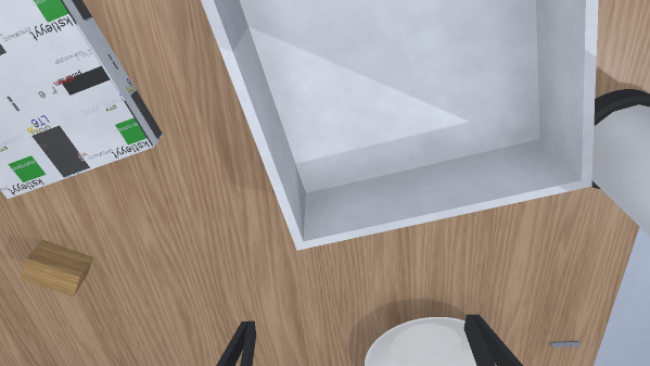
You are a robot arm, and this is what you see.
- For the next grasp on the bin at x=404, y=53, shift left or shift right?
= right
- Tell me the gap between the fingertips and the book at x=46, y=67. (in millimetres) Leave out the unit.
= 330
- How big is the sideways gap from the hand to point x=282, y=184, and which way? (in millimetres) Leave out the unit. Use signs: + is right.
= -37
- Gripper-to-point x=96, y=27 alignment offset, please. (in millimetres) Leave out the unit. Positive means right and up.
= [-179, +25]
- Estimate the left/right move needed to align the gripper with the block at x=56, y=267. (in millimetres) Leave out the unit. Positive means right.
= -263
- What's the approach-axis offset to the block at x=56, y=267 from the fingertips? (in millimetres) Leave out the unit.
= 253
